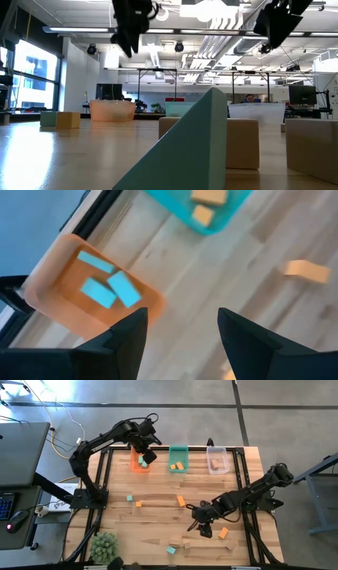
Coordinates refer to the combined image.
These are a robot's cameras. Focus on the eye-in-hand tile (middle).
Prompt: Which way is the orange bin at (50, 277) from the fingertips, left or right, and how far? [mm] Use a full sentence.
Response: In the left-right direction, the orange bin at (50, 277) is displaced from the claw by 211 mm left.

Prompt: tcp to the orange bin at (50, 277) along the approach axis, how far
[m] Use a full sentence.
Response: To be level with the orange bin at (50, 277), the gripper must still advance 0.175 m.

